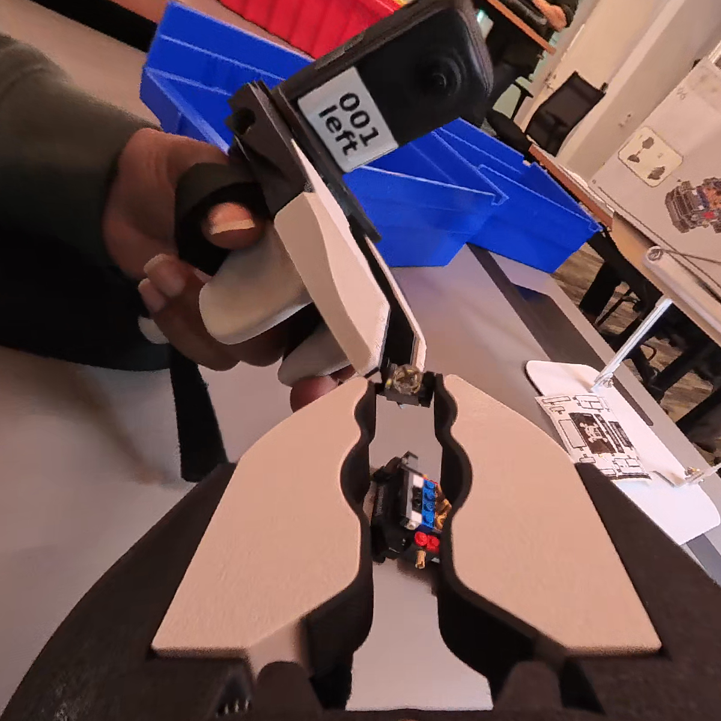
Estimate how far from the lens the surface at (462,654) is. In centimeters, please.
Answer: 7.0 cm
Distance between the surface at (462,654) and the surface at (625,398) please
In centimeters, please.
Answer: 59.9 cm
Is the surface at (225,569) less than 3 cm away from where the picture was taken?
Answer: no
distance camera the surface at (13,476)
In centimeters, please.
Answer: 20.4 cm
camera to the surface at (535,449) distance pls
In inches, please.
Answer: 3.7 in
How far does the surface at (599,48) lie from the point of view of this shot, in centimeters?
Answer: 493.5 cm
